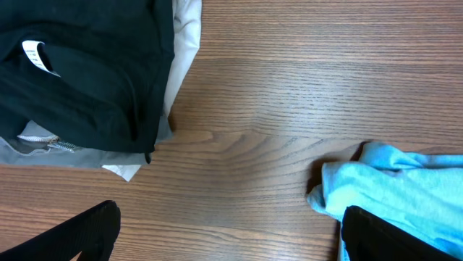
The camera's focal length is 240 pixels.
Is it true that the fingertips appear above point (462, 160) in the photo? No.
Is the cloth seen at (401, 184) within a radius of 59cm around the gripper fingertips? yes
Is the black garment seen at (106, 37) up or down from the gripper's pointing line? Move up.
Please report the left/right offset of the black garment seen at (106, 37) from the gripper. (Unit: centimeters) For the black garment seen at (106, 37): 10.3cm left.
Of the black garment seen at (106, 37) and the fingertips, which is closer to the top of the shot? The black garment seen at (106, 37) is closer to the top edge than the fingertips.
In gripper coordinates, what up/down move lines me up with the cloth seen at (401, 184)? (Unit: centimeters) The gripper should go 8.9cm down.
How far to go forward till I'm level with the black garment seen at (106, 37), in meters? That'd be 0.135m.
